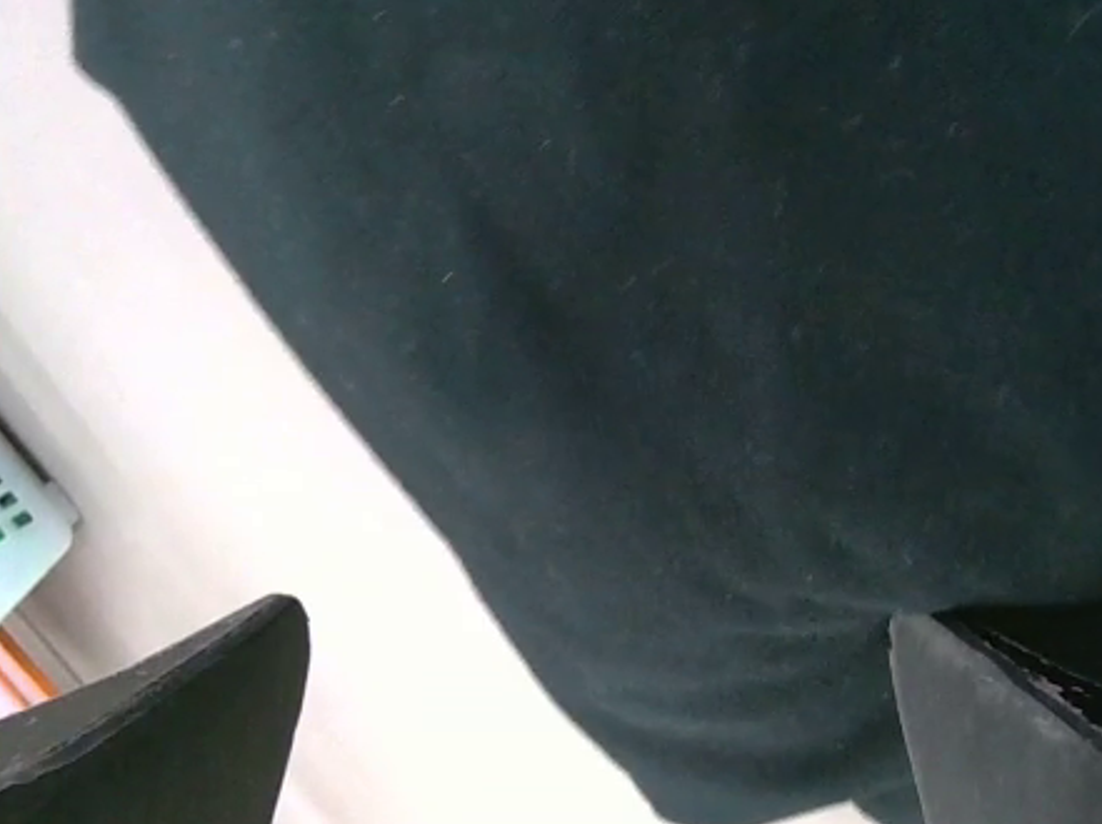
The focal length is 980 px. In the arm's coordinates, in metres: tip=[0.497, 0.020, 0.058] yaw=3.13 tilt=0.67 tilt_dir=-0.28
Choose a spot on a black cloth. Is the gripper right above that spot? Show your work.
Black cloth: pixel (798, 260)
Going straight down, the gripper lands at: (663, 549)
Offset right in the picture ≈ 0.015 m
Offset up in the picture ≈ 0.055 m
Picture right, in the arm's axes = (cos(yaw), sin(yaw)) = (cos(3.13), sin(3.13)) = (-1.000, 0.012)
Picture up, in the arm's axes = (-sin(yaw), cos(yaw)) = (-0.012, -1.000)
Move = offset right × picture right + offset up × picture up = 0.015 × (-1.000, 0.012) + 0.055 × (-0.012, -1.000) = (-0.016, -0.055) m
Goal = tip + move = (0.497, 0.020) + (-0.016, -0.055) = (0.481, -0.035) m
Length of the move = √((-0.016)² + (-0.055)²) = 0.057 m
Lined up (within 0.02 m)? 0.057 ≥ 0.02, so no
